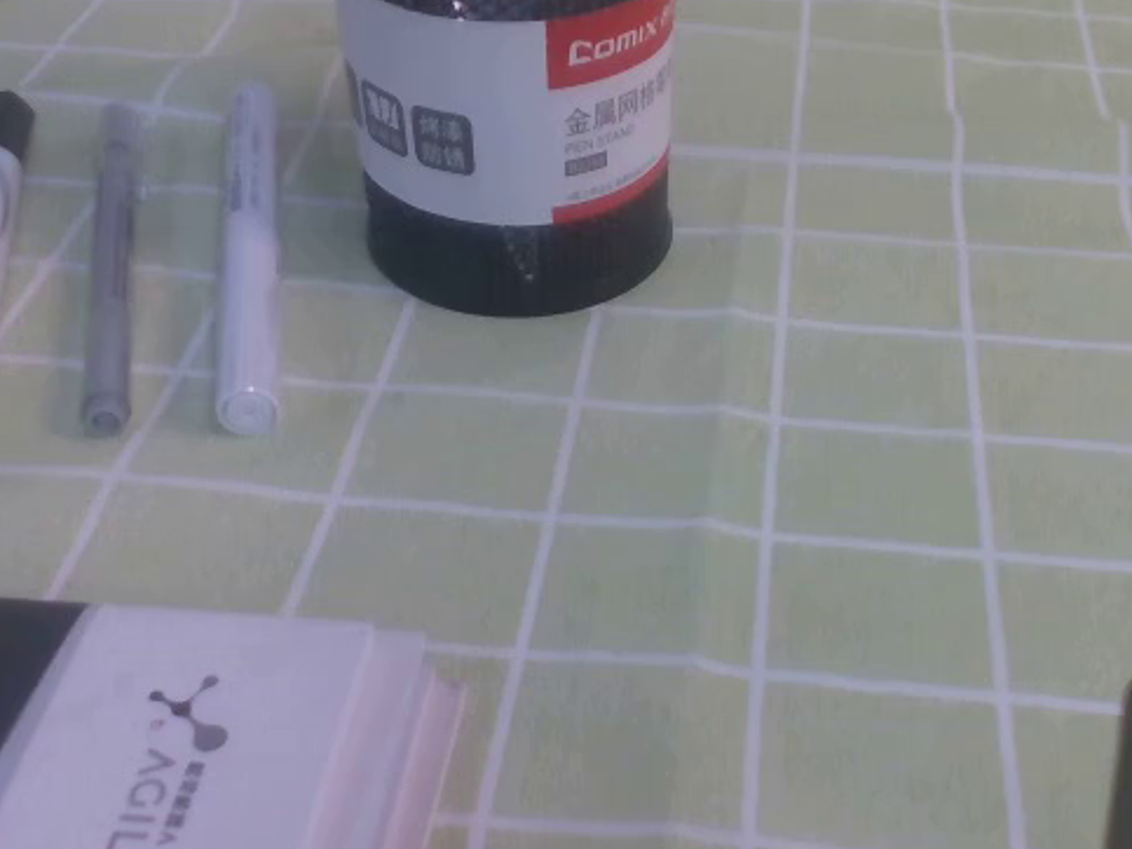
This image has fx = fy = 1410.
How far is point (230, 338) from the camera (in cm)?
33.5
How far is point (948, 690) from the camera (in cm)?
27.6
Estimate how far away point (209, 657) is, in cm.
25.8
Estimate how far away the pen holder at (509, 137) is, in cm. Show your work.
Actual span ≈ 7.7 cm
Opposite edges: (357, 132), (671, 132)
Span in the image = 671 - 357 = 314 px
Distance = focal length × actual span / span in the image = 1410 × 7.7 / 314 = 34.6 cm
